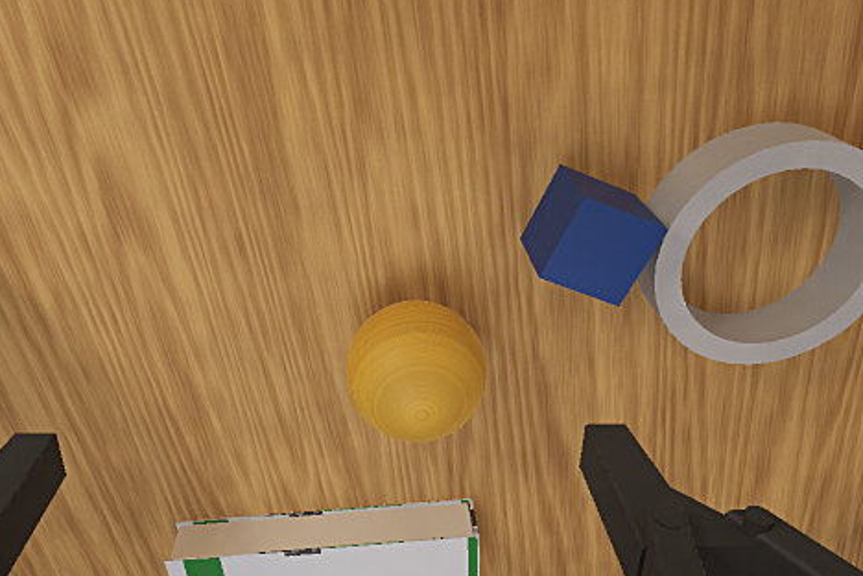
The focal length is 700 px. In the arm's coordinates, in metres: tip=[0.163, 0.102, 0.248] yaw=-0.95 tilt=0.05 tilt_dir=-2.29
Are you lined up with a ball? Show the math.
Ball: pixel (415, 372)
Where the gripper would land: (340, 189)
Offset right in the image ~ 0.027 m
Offset up in the image ~ -0.051 m
Image right, in the arm's axes = (cos(yaw), sin(yaw)) = (cos(-0.95), sin(-0.95)) = (0.582, -0.813)
Image up, in the arm's axes = (-sin(yaw), cos(yaw)) = (0.813, 0.582)
Move = offset right * image right + offset up * image up = 0.027 * (0.582, -0.813) + (-0.051) * (0.813, 0.582) = (-0.026, -0.052) m
Target = tip + move = (0.163, 0.102) + (-0.026, -0.052) = (0.137, 0.050) m
Distance to move = sqrt((-0.026)**2 + (-0.052)**2) = 0.058 m
Lined up (within 0.02 m)? 0.058 >= 0.02, so no
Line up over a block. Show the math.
Block: pixel (591, 237)
Where the gripper would land: (340, 189)
Offset right in the image ~ 0.091 m
Offset up in the image ~ -0.006 m
Image right, in the arm's axes = (cos(yaw), sin(yaw)) = (cos(-0.95), sin(-0.95)) = (0.582, -0.813)
Image up, in the arm's axes = (-sin(yaw), cos(yaw)) = (0.813, 0.582)
Move = offset right * image right + offset up * image up = 0.091 * (0.582, -0.813) + (-0.006) * (0.813, 0.582) = (0.048, -0.077) m
Target = tip + move = (0.163, 0.102) + (0.048, -0.077) = (0.211, 0.025) m
Distance to move = sqrt(0.048**2 + (-0.077)**2) = 0.091 m
Lined up before the move (within 0.02 m)? 0.091 >= 0.02, so no
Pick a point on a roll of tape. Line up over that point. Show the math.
Roll of tape: pixel (801, 307)
Where the gripper would land: (340, 189)
Offset right in the image ~ 0.194 m
Offset up in the image ~ -0.052 m
Image right, in the arm's axes = (cos(yaw), sin(yaw)) = (cos(-0.95), sin(-0.95)) = (0.582, -0.813)
Image up, in the arm's axes = (-sin(yaw), cos(yaw)) = (0.813, 0.582)
Move = offset right * image right + offset up * image up = 0.194 * (0.582, -0.813) + (-0.052) * (0.813, 0.582) = (0.071, -0.188) m
Target = tip + move = (0.163, 0.102) + (0.071, -0.188) = (0.234, -0.086) m
Distance to move = sqrt(0.071**2 + (-0.188)**2) = 0.201 m
Lined up before the move (within 0.02 m)? 0.201 >= 0.02, so no
